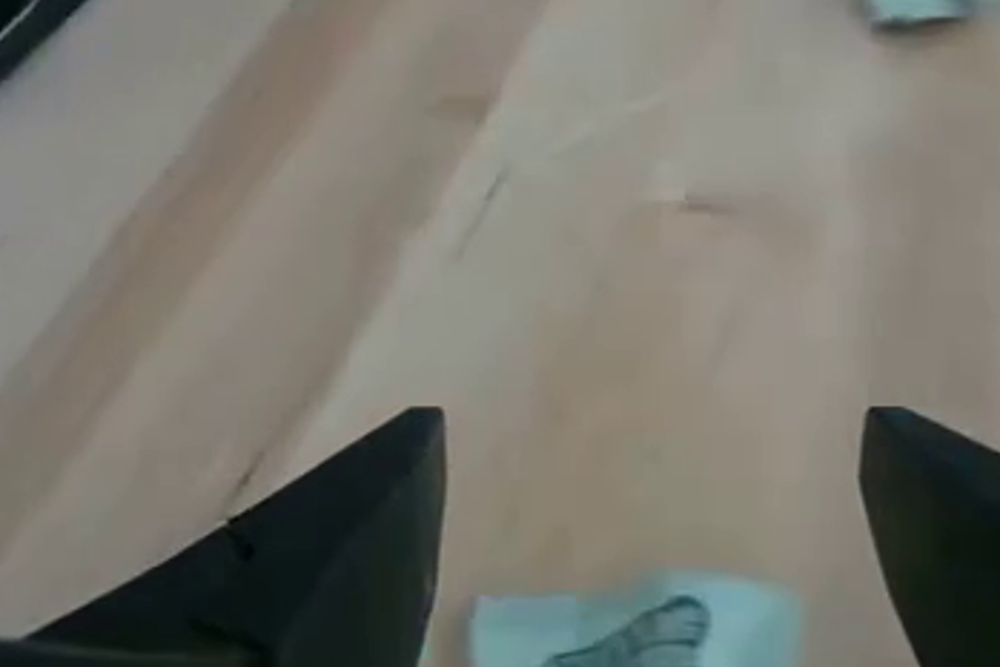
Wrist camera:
In the robot's wrist image, does the tool tip move up or down to aim at the paper at pixel <654, 662>? -> Down
How far forward of the tool tip is the paper at pixel <654, 662>, along the tool axis, in centimetres? -> 2.8 centimetres
